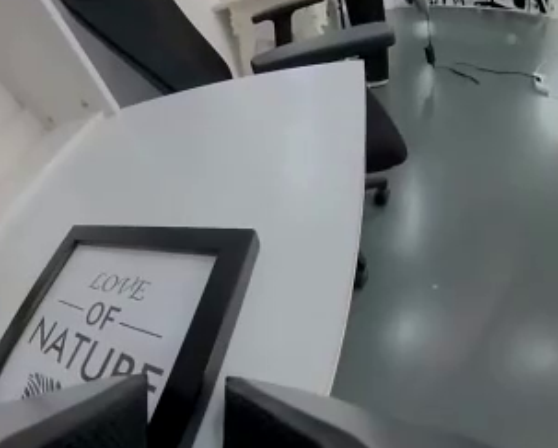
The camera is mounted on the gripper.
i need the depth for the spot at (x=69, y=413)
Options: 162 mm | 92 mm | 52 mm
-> 52 mm
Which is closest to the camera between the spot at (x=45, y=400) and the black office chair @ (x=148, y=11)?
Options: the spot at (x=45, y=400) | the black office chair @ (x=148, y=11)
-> the spot at (x=45, y=400)
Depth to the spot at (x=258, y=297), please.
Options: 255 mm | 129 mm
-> 129 mm
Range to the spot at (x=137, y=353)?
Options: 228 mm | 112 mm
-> 112 mm
